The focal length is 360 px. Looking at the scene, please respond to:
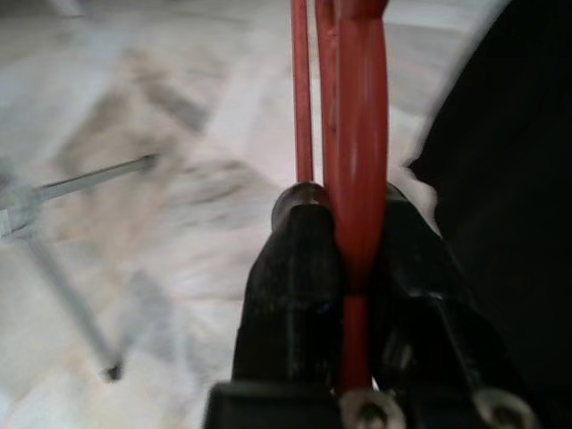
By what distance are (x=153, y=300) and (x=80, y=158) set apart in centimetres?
40.4

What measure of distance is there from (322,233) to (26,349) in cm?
93.6

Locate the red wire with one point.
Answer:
(355, 161)

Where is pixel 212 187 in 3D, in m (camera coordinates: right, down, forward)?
(-0.169, -0.049, 0.839)

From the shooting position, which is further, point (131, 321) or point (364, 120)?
point (131, 321)

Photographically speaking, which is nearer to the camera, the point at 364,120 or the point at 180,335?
the point at 364,120

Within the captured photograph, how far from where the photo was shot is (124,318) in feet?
2.49

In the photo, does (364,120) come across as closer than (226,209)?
Yes

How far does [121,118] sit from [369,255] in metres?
0.99

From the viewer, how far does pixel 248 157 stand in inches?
33.75

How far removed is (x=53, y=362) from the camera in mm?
746

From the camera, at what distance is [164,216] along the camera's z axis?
82.4cm

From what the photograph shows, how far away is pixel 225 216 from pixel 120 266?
9.92 inches

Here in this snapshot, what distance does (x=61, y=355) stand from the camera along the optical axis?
0.75 m

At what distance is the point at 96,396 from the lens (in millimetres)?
711

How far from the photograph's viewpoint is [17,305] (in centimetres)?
79.1

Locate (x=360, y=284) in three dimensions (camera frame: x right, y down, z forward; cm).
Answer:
(1.3, 1.3, 6.4)

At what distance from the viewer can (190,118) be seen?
908mm
